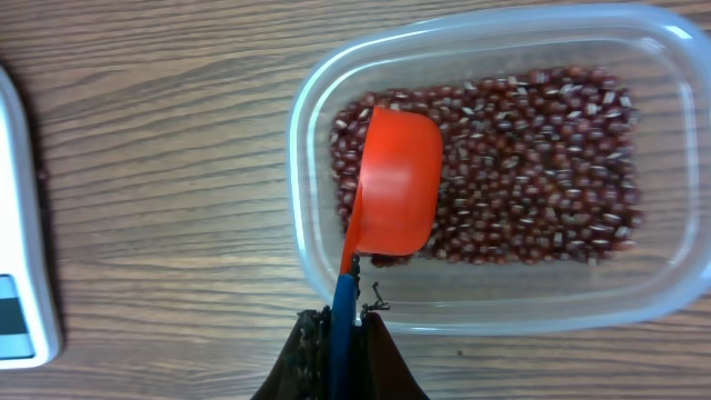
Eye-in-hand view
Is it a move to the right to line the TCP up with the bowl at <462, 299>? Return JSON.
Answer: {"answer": true}
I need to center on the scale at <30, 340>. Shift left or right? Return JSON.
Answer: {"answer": "left"}
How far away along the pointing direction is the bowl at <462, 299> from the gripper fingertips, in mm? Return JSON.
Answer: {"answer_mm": 93}
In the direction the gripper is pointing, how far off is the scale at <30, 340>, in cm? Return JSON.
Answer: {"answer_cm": 9}
